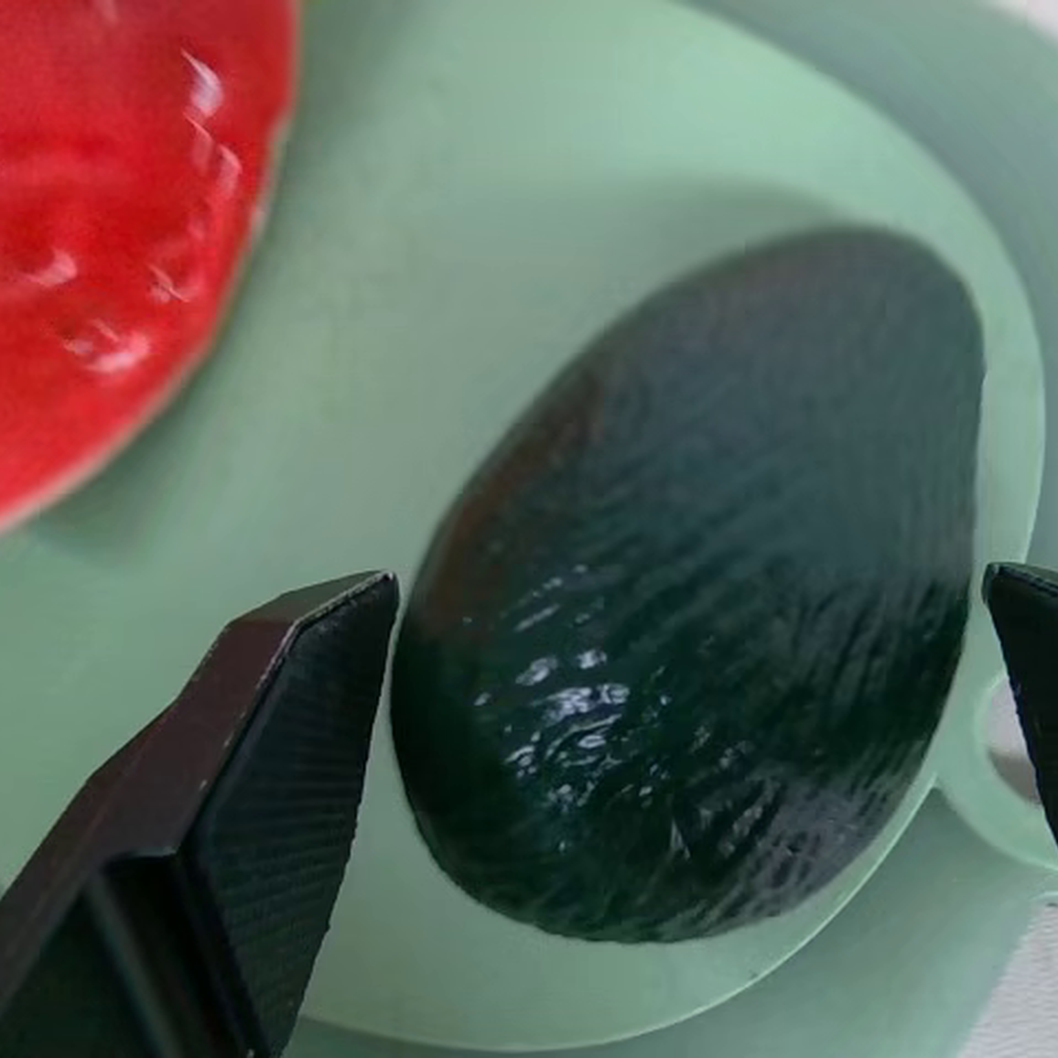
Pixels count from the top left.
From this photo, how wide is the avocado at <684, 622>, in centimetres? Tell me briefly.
The real-world width of the avocado at <684, 622> is close to 5.8 cm.
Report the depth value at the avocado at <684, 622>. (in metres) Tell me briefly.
The z-distance from the camera to the avocado at <684, 622> is 0.080 m.
